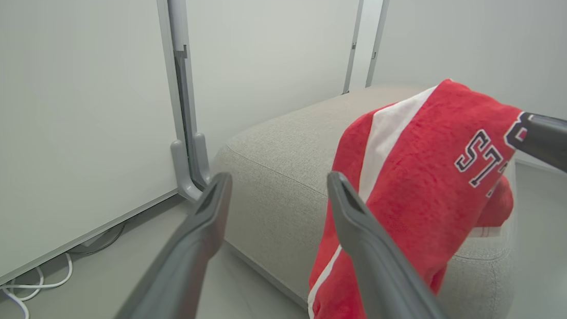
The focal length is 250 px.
The distance between the lens and the seat @ (277,159) is 18 inches.
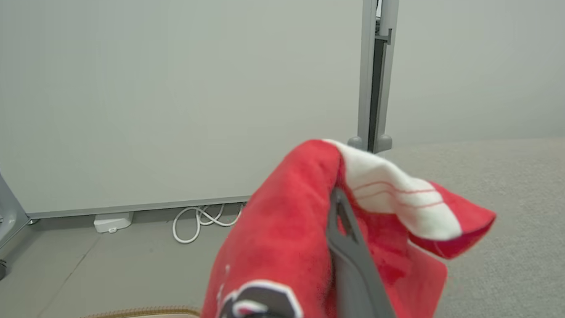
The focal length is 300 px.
The distance between the lens and pixel (272,90) is 29 inches.
